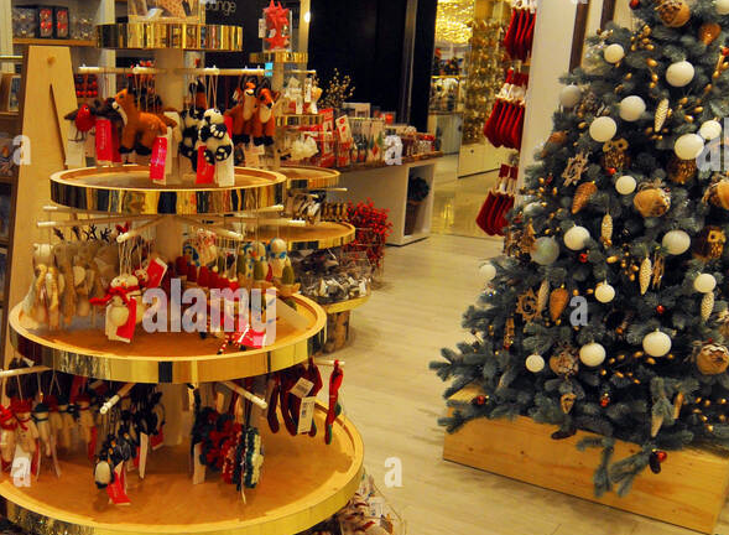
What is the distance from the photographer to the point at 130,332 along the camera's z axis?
216cm

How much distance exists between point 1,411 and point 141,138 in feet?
2.97

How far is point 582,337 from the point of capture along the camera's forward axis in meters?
3.91

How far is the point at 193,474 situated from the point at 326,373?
2861mm

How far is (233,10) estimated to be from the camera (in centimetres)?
856

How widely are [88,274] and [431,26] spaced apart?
35.7 feet

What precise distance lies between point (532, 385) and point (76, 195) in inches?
101

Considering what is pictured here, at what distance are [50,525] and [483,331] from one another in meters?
2.70

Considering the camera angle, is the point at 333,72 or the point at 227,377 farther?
the point at 333,72

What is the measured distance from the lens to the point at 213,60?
2717 mm

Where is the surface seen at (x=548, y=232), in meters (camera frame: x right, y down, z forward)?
(0.80, -0.14, 4.00)

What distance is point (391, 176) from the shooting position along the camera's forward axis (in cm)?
896

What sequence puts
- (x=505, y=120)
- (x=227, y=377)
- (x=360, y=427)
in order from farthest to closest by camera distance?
(x=505, y=120)
(x=360, y=427)
(x=227, y=377)

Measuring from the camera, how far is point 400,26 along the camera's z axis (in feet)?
39.5

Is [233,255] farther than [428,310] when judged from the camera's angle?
No

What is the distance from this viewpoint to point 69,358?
2.04 metres

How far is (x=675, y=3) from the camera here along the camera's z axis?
12.3 feet

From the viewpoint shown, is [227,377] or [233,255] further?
[233,255]

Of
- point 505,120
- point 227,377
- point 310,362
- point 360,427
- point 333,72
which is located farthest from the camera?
point 333,72

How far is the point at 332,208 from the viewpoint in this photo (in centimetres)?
629

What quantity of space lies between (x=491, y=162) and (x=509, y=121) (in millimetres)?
12333

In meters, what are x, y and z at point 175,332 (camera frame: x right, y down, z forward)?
(-0.54, 0.19, 2.32)

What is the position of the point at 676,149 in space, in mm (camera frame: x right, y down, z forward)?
(1222, -452, 3728)
